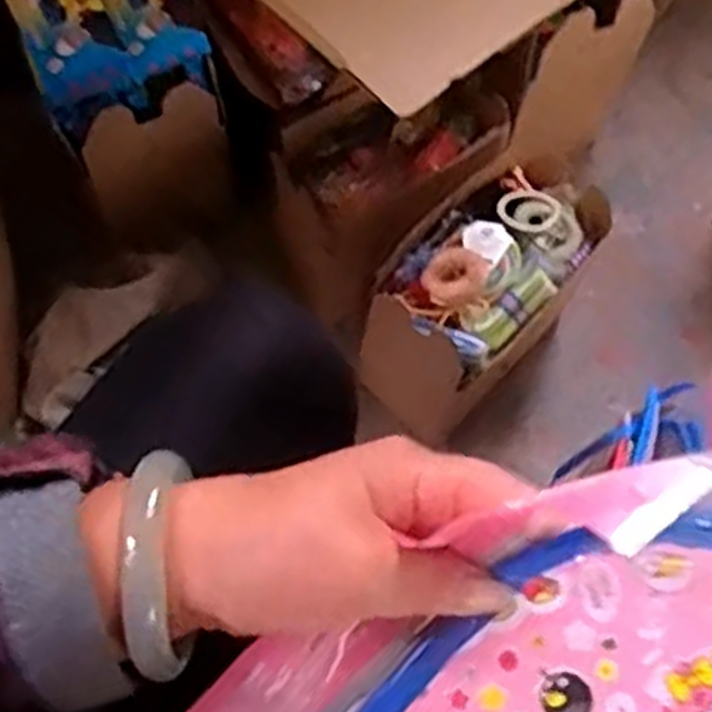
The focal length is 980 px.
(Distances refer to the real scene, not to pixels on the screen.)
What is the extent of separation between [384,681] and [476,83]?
2.150 ft

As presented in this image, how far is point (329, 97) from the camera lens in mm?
849

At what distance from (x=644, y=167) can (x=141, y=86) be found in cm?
56.5

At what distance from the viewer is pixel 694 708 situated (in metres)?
0.310

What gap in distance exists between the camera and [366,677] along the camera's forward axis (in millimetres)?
341

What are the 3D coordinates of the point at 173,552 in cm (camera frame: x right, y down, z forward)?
(-5.8, 6.2, 30.9)

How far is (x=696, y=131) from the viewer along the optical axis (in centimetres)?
113.3

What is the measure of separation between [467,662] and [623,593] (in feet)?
0.185

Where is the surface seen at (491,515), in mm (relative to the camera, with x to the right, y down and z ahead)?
(42, 50, 309)

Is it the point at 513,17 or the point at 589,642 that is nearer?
the point at 589,642

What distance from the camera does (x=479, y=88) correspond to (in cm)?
88.3

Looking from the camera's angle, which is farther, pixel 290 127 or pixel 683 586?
pixel 290 127

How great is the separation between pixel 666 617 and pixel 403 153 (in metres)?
0.602

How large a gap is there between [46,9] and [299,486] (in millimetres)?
624

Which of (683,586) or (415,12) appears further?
(415,12)

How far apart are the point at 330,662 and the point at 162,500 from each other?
0.276 feet

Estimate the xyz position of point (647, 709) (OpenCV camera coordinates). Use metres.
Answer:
(0.092, 0.112, 0.313)

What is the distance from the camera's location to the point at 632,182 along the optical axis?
107.3 cm

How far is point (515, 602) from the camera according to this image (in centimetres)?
32.6

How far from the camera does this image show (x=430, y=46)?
805 millimetres

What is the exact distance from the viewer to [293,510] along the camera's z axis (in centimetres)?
30.2
